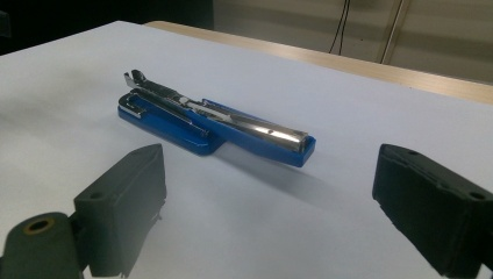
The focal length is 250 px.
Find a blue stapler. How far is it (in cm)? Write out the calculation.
Pixel: (198, 124)
Edge pixels: (203, 155), (221, 104)
Span in the image = √((221 − 203)² + (155 − 104)²) = 54 px
Actual span ≈ 4.7 cm
Depth = focal length × actual span / span in the image = 250 × 4.7 / 54 = 21.8 cm
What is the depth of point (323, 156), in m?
0.217
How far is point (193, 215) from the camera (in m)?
0.177
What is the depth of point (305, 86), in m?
0.309
